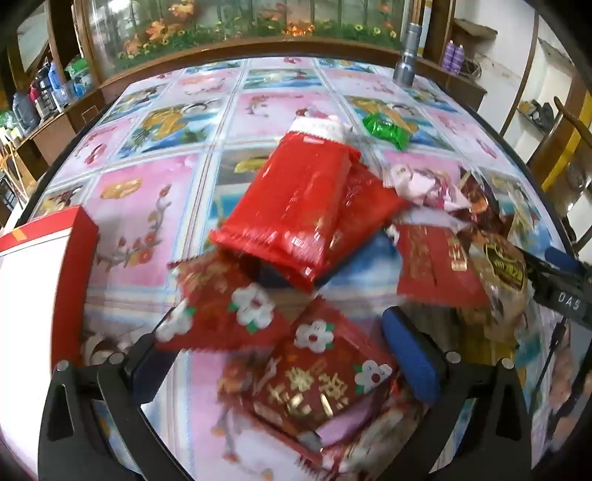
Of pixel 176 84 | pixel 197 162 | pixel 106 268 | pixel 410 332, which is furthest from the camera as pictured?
pixel 176 84

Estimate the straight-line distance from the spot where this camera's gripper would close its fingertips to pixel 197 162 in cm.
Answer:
10.5

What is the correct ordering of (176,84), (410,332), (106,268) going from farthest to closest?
(176,84)
(106,268)
(410,332)

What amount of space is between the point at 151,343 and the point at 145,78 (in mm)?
448

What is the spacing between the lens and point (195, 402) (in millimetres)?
71

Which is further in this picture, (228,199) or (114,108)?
(114,108)

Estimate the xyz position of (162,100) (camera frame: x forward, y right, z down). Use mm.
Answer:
(204, -146, -170)

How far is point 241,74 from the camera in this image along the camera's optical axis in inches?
8.44

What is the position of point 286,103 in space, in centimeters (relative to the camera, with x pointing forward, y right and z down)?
(16.9, 0.1, -11.9)

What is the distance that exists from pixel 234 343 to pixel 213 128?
153 millimetres

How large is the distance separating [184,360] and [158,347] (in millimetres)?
17

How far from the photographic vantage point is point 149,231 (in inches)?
4.43

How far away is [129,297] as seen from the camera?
0.095m

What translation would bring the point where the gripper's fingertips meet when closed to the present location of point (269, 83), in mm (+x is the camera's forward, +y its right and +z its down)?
(65, -16, -201)

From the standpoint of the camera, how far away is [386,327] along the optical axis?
0.088m

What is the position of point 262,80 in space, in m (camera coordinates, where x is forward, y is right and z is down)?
(0.201, -0.024, -0.176)

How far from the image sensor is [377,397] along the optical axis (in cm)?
7.1

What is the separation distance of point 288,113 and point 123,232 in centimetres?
14.6

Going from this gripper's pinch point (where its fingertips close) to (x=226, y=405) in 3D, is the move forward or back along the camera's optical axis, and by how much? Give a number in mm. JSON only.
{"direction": "back", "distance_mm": 60}

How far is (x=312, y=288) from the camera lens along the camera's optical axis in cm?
9.6

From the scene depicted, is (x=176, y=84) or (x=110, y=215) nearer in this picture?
(x=110, y=215)

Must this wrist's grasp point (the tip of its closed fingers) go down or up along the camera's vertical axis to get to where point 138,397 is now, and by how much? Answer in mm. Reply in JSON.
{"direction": "down", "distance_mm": 18}

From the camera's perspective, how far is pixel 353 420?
0.219ft

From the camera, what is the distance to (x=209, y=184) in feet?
0.412

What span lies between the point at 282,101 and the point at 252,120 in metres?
0.040

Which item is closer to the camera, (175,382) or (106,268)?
(175,382)

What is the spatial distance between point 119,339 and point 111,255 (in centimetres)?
5.1
